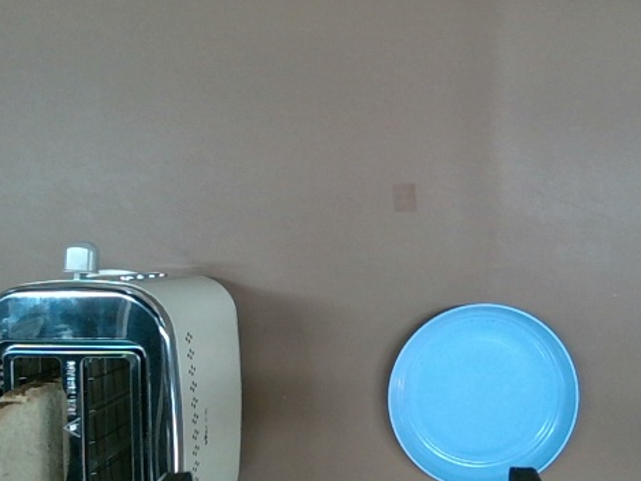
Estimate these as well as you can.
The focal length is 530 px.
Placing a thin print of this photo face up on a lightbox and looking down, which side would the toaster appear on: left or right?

left

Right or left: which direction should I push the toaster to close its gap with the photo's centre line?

right

